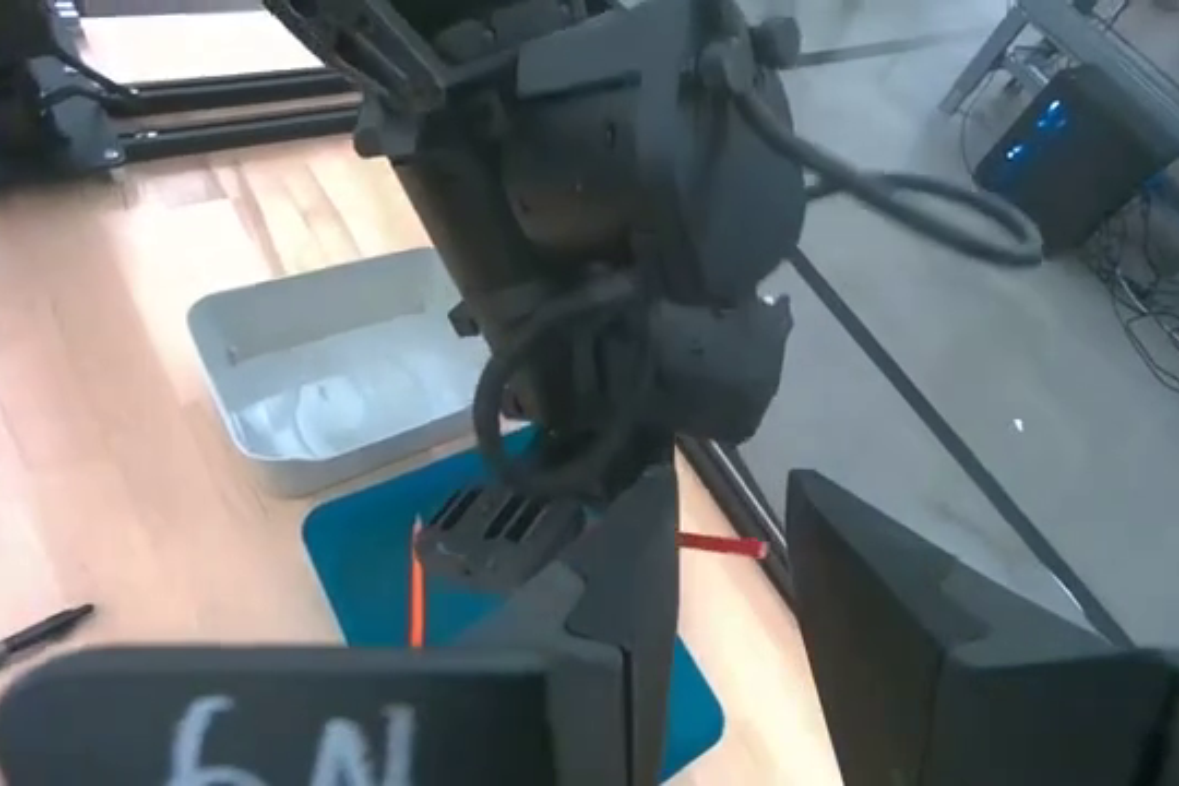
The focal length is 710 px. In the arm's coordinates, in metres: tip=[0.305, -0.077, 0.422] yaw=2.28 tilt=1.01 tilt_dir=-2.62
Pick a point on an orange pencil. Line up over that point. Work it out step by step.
Orange pencil: at (415, 612)
Going straight down, the gripper lands: below the image
Offset right in the image ≈ -0.066 m
Offset up in the image ≈ 0.106 m
Image right, in the arm's axes = (cos(yaw), sin(yaw)) = (cos(2.28), sin(2.28)) = (-0.651, 0.759)
Image up, in the arm's axes = (-sin(yaw), cos(yaw)) = (-0.759, -0.651)
Move = offset right × image right + offset up × image up = -0.066 × (-0.651, 0.759) + 0.106 × (-0.759, -0.651) = (-0.037, -0.119) m
Target = tip + move = (0.305, -0.077) + (-0.037, -0.119) = (0.268, -0.196) m
Length of the move = √((-0.037)² + (-0.119)²) = 0.125 m
Lined up to begin with (within 0.02 m)? 0.125 ≥ 0.02, so no
